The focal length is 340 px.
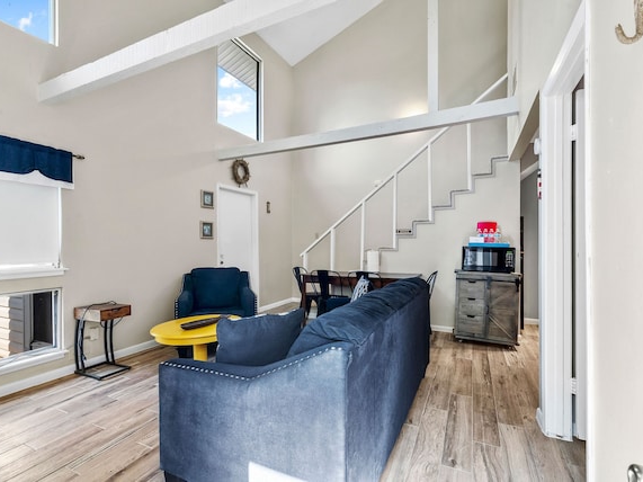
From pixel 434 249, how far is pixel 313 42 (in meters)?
4.52

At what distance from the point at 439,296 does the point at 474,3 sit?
176 inches

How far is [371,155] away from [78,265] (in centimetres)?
466

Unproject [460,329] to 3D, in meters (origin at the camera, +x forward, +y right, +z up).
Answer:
(4.10, 1.63, -1.04)

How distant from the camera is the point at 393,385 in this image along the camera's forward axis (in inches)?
72.7

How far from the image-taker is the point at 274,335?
5.56 ft

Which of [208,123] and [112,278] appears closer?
[112,278]

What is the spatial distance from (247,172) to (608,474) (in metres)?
5.10

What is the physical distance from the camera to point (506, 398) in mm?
2663

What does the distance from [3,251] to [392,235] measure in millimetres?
4701

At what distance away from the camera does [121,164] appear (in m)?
3.49

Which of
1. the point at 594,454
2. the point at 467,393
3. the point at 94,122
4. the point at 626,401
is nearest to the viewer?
the point at 626,401

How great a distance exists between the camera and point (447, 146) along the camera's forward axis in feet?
17.8

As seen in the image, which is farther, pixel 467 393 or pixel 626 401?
pixel 467 393

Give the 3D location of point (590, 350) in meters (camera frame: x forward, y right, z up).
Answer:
(1.22, 0.93, -0.38)

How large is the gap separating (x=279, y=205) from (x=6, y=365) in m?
4.42

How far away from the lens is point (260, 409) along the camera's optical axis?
1.39 meters

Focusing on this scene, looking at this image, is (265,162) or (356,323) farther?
(265,162)

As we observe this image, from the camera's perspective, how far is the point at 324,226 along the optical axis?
6.45m

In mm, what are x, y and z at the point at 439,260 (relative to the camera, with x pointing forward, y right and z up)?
(4624, 1571, -263)

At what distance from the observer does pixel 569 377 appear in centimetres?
208

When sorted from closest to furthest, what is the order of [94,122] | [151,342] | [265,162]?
[94,122], [151,342], [265,162]

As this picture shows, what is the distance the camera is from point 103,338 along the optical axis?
131 inches
